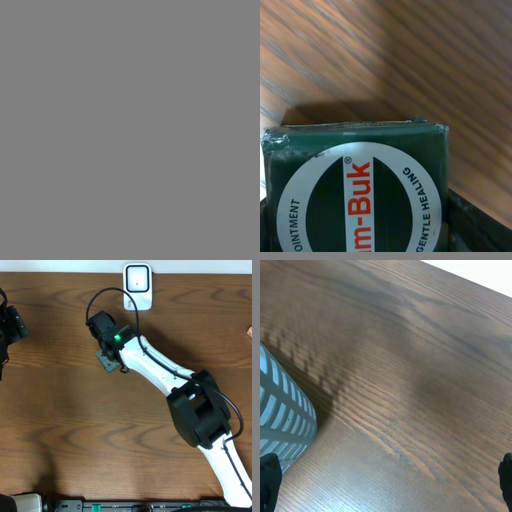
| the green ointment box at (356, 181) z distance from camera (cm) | 7.2 |
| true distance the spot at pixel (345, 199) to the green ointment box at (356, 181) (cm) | 0.7 |
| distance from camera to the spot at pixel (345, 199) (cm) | 7.1 |
